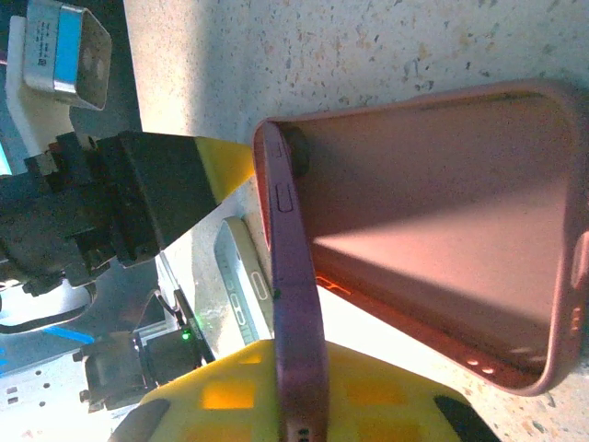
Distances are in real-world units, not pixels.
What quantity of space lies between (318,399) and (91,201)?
0.147m

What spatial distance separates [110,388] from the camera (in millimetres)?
419

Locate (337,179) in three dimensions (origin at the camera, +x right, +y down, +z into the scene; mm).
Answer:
(16, -18, 143)

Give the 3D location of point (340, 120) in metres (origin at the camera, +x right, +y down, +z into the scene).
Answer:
(0.017, -0.039, 0.135)

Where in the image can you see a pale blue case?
(241, 285)

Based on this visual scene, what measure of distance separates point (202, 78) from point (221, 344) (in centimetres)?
28.3

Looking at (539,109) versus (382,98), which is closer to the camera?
(539,109)

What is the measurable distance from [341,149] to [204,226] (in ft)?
0.818

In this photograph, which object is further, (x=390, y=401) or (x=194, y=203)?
(x=194, y=203)

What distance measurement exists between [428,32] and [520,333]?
0.085 meters

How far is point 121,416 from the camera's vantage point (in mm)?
436

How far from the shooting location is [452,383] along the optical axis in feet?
0.391

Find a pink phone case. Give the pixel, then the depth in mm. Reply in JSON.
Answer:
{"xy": [443, 213], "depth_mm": 103}

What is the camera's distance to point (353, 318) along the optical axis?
0.162 metres

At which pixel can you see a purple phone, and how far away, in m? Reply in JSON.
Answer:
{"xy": [293, 276], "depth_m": 0.071}

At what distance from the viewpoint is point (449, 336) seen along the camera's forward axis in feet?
0.365

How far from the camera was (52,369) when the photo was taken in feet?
1.357

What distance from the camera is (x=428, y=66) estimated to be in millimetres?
102

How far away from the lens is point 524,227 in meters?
0.085

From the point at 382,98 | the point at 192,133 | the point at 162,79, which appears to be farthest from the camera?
the point at 162,79
